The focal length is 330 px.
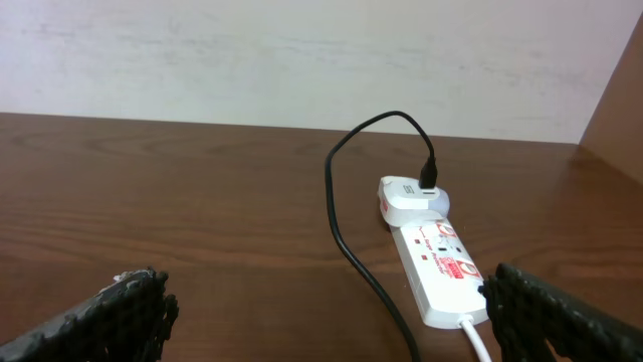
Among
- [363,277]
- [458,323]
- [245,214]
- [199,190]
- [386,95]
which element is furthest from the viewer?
[386,95]

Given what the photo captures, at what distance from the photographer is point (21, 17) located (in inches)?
19.97

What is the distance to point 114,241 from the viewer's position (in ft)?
1.102

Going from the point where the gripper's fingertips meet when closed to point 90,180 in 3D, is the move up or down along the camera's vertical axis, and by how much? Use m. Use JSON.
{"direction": "up", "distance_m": 0.034}

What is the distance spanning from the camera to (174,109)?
592 millimetres

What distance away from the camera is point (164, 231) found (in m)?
0.354

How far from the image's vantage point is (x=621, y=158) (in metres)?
0.564

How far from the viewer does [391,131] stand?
63.3 centimetres

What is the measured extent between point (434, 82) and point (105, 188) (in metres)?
0.545

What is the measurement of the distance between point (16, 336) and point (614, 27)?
875 mm

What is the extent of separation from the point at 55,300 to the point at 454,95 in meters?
0.633

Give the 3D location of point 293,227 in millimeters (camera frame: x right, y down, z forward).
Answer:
(-28, 55, 372)

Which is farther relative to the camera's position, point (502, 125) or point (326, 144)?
point (502, 125)

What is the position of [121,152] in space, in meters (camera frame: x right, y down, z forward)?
(-0.303, -0.042, 0.497)

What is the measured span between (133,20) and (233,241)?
0.416 metres

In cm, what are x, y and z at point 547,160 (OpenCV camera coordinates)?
(40.5, -3.4, 57.3)

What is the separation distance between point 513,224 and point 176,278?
39.4cm

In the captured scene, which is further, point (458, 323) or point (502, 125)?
point (502, 125)

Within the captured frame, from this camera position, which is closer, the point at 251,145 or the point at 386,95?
the point at 251,145

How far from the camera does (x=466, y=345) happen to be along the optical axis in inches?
10.26

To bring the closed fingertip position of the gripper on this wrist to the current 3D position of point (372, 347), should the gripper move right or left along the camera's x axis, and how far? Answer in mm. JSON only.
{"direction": "right", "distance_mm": 43}

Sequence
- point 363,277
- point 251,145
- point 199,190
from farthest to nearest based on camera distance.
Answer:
point 251,145 > point 199,190 > point 363,277

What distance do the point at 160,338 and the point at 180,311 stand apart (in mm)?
209

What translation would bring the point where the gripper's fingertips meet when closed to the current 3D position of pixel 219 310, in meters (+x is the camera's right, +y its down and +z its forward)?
(-0.084, 0.076, 0.180)

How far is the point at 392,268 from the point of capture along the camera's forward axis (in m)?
0.328

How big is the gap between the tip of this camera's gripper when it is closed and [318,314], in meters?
0.200

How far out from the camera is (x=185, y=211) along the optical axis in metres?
0.385
